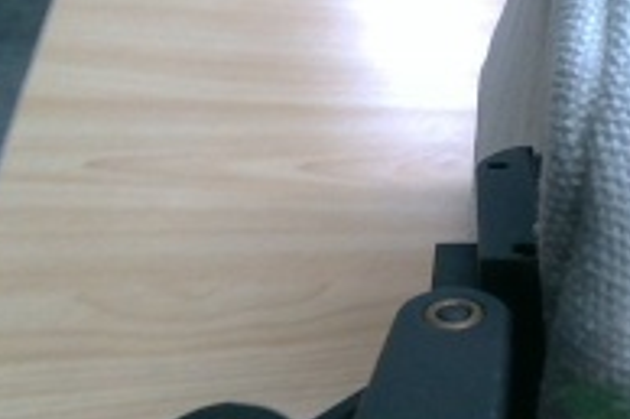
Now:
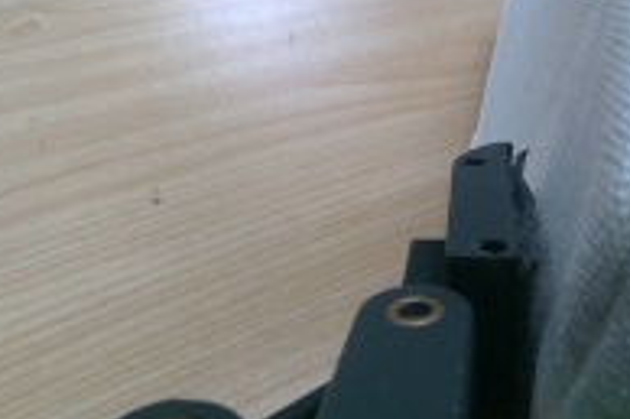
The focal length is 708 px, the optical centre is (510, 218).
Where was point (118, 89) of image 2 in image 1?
hidden
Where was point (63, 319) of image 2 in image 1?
hidden
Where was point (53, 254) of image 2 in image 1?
hidden
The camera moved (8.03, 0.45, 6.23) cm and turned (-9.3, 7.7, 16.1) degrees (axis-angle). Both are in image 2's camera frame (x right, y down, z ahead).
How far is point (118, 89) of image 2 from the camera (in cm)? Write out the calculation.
Match in image 1: hidden, so can't triangulate
Depth ≈ 21.5 cm
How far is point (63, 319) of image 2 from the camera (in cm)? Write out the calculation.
Match in image 1: hidden, so can't triangulate
Depth ≈ 16.5 cm
